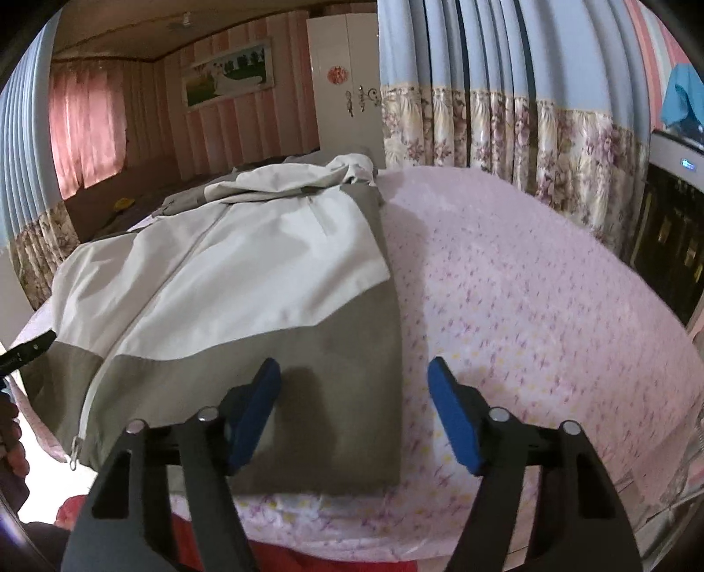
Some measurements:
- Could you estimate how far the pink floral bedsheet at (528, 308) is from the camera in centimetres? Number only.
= 17.2
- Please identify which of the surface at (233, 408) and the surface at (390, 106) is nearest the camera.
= surface at (233, 408)
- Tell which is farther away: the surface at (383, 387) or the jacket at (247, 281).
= jacket at (247, 281)
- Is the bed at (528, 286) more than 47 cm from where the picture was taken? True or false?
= false
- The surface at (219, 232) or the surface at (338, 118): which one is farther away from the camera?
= surface at (338, 118)
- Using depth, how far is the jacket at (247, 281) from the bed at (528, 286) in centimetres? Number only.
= 22.7
